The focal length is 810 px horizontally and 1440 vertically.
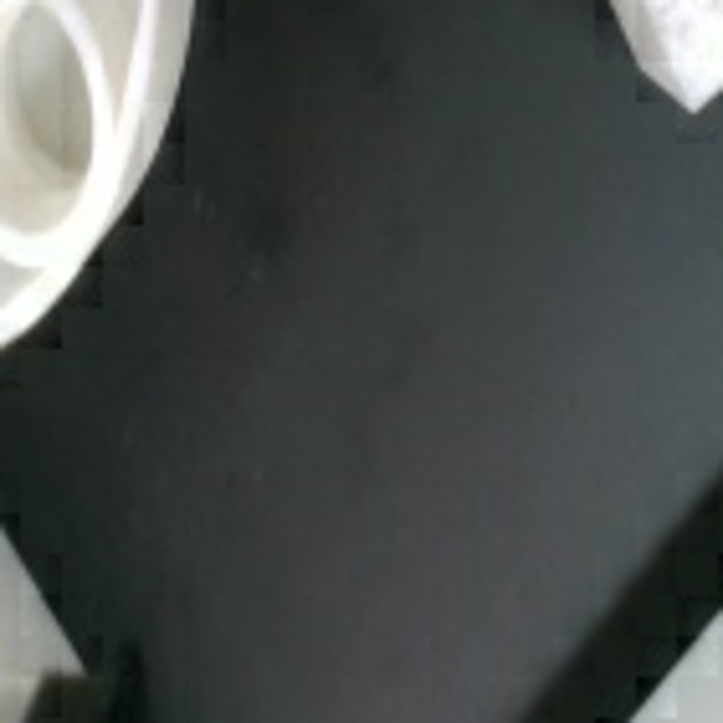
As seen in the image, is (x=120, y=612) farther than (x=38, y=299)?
Yes

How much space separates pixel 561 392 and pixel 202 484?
88mm

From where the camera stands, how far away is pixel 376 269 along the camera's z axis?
18.9 centimetres

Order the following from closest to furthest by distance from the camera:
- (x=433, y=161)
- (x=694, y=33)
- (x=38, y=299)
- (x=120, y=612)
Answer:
(x=694, y=33) < (x=38, y=299) < (x=433, y=161) < (x=120, y=612)

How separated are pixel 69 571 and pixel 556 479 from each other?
119 mm

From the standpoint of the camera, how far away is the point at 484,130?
0.182 metres

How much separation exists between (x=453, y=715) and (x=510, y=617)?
0.021 metres

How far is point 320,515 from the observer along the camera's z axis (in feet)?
0.660

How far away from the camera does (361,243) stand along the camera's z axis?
0.188 metres

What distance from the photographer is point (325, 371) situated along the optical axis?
0.195 meters

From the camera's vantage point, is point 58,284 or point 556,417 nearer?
point 58,284

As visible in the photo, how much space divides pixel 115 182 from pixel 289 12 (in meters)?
0.045

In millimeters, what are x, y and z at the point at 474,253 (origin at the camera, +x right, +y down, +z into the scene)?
(26, -14, 187)

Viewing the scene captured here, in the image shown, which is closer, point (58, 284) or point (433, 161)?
point (58, 284)

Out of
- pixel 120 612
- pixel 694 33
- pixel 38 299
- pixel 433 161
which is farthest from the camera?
pixel 120 612

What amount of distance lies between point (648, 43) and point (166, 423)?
0.120 m

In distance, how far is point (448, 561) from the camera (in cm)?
20.2

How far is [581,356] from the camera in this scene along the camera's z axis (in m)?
0.191

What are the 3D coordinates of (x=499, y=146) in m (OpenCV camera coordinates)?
(0.032, -0.028, 0.183)

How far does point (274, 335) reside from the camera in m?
0.193

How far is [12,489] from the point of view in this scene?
0.664 ft

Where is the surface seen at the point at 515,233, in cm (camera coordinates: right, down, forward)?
(3.6, -1.7, 18.6)

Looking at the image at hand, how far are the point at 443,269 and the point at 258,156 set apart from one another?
0.147 feet
